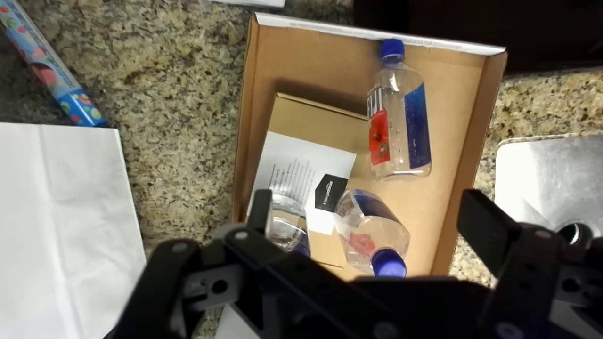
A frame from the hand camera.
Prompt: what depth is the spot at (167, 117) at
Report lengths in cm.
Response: about 48.7 centimetres

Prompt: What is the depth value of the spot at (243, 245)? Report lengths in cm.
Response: about 11.0 centimetres

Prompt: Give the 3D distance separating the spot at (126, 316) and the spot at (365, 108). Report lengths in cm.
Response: about 43.9 centimetres

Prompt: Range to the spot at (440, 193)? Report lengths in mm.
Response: about 519 millimetres

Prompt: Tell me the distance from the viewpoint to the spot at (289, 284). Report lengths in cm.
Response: about 8.5 centimetres

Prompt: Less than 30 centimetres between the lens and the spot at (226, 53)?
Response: no

